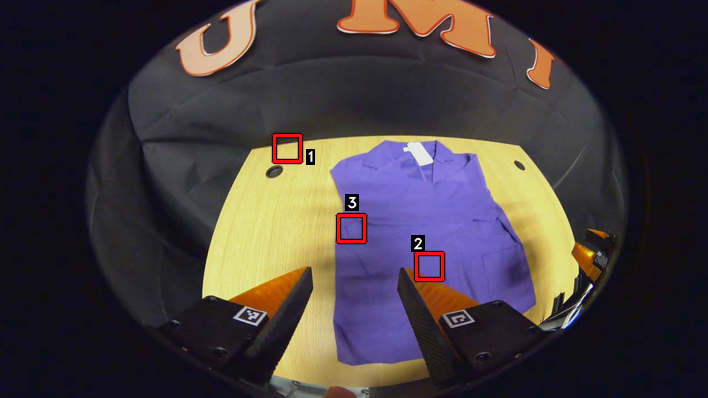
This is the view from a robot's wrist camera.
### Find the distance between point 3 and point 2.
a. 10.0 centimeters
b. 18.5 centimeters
b.

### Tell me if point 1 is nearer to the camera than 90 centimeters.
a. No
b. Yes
b.

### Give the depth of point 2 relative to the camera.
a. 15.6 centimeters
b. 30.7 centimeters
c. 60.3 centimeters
b.

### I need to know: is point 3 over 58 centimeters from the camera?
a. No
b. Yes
a.

